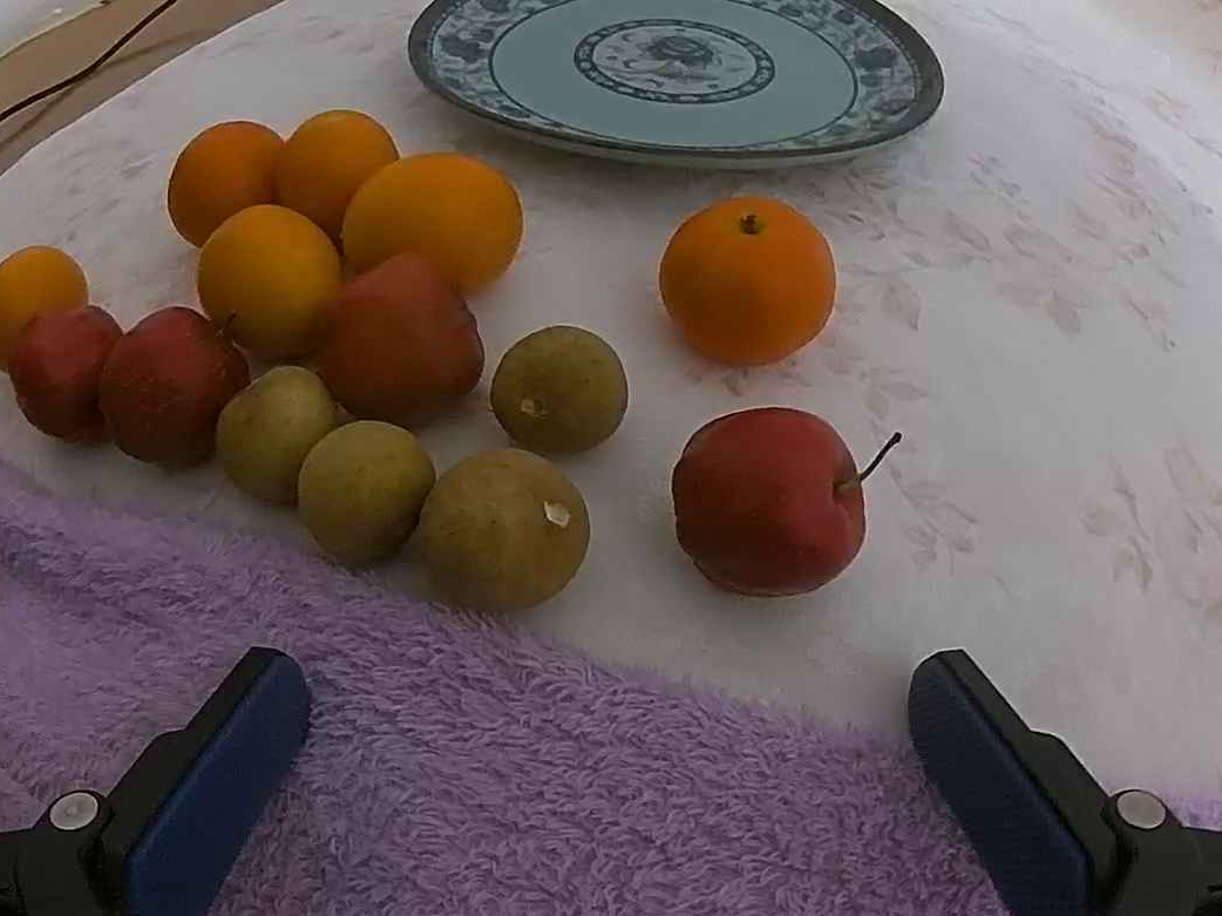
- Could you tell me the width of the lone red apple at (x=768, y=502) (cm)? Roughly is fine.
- 3 centimeters
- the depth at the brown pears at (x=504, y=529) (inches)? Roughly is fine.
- 4 inches
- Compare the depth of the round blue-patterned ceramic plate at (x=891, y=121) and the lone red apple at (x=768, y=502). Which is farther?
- the round blue-patterned ceramic plate
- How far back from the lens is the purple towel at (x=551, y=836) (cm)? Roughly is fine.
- 9 centimeters
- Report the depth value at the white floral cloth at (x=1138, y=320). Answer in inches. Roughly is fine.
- 6 inches
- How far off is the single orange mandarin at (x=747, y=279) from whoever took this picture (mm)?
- 131 millimeters
